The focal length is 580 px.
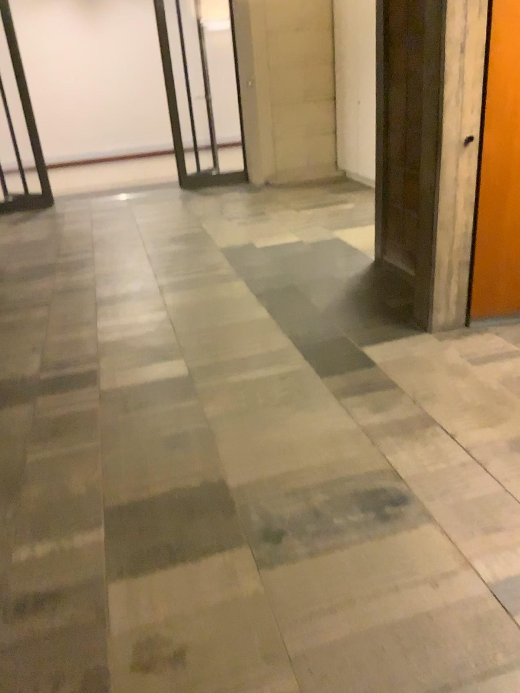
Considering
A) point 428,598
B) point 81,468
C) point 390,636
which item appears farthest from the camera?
point 81,468

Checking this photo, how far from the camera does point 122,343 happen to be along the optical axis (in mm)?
3381

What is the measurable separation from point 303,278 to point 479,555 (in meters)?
2.58

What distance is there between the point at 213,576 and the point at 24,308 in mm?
2866

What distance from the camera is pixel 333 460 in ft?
7.31

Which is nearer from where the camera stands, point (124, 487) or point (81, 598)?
point (81, 598)

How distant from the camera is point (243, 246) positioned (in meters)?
4.84

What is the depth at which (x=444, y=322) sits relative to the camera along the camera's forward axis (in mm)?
3107

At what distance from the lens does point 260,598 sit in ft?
5.47

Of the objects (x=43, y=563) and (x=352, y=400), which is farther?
(x=352, y=400)

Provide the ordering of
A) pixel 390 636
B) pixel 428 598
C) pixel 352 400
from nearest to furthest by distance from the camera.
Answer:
pixel 390 636, pixel 428 598, pixel 352 400

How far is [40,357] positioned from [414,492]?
223cm

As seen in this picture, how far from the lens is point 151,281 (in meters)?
4.24

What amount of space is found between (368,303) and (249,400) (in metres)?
1.31

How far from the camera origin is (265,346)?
124 inches

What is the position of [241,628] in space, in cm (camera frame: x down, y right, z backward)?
(79, -5, -159)

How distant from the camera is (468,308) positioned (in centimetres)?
314

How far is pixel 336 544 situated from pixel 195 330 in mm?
1847

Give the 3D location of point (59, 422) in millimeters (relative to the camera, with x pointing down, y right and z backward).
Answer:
(378, -904, -2631)

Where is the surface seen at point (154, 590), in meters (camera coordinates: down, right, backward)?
(0.75, -0.31, -1.73)

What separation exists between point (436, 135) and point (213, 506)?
195cm

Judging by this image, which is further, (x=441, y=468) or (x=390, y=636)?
(x=441, y=468)

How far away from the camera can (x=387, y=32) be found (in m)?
3.59
